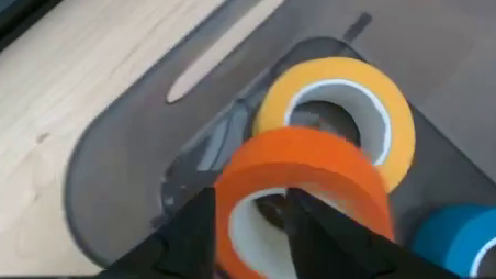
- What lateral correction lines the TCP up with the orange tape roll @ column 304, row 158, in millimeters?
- Right by 15 millimeters.
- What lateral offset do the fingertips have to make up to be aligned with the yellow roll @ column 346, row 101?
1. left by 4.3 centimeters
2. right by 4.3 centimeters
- 2.
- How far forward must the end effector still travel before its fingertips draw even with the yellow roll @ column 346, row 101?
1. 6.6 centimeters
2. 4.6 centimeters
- 2.
